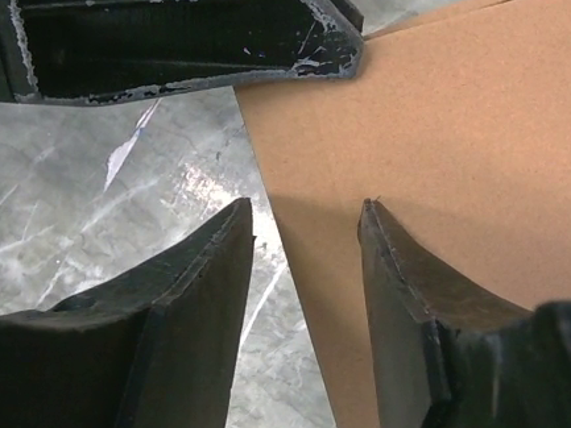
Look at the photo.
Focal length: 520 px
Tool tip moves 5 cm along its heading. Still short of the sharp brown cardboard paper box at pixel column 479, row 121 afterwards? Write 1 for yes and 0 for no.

0

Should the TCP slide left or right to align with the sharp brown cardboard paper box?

right

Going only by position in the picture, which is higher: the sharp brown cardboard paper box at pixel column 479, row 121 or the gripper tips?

the sharp brown cardboard paper box at pixel column 479, row 121

